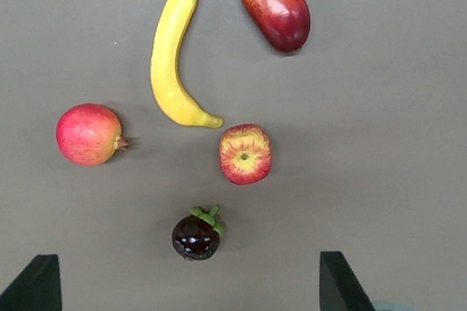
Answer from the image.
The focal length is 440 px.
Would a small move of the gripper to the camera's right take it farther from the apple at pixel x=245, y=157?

No.

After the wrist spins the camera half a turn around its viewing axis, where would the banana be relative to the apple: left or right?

Right.

